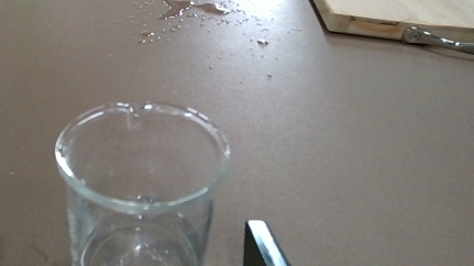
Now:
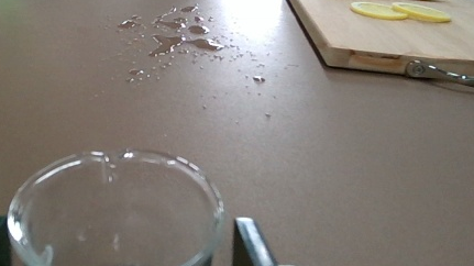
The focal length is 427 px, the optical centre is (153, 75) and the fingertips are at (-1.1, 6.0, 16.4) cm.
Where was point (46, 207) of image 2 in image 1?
[82, 147]
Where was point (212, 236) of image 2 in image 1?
[218, 173]
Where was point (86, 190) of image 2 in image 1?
[113, 135]
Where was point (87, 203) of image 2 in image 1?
[114, 146]
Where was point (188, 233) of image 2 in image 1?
[198, 173]
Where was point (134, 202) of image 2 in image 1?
[153, 147]
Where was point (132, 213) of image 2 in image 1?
[152, 155]
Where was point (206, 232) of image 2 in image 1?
[213, 171]
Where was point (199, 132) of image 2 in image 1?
[205, 89]
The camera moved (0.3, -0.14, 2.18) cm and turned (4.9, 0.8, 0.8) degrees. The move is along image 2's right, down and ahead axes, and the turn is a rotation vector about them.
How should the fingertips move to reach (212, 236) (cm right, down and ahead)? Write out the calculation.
In image 1: (218, 173)
Lens distortion: small
Corrected for the turn = (218, 173) rotated by (-4.9, -0.8, -0.8) degrees = (215, 211)
Shift in y = 211 - 236 = -25 px
Pixels from centre = 211 - 75 = 136 px
Depth = (focal length * move down - pixels from centre * move ahead) / shift = (427 * (-0.14) - 136 * 2.18) / (-25) = (-59.78 - 296.48) / (-25) = -356.26 / (-25) = 14.3 cm
Right of the camera = (x - centre x) * depth / focal length = (212 - 153) * 14.3 / 427 = 2.0 cm
Down from the camera = (y - centre y) * depth / focal length = (236 - 75) * 14.3 / 427 = 5.4 cm
Offset = (right, down, depth) - fingertips = (2.0, 5.4, 14.3) - (-1.1, 6.0, 16.4) = (3.1, -0.6, -2.1) cm
Between the fingers? maybe
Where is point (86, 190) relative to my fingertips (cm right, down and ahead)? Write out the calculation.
In image 1: (113, 135)
Lens distortion: small, but the parallax is too slight for a reliable depth
Estimated depth: about 15.7 cm
Right of the camera = (x - centre x) * depth / focal length = (86 - 153) * 15.7 / 427 = -2.5 cm
Down from the camera = (y - centre y) * depth / focal length = (190 - 75) * 15.7 / 427 = 4.2 cm
Offset = (right, down, depth) - fingertips = (-2.5, 4.2, 15.7) - (-1.1, 6.0, 16.4) = (-1.4, -1.8, -0.7) cm
Between the fingers? no
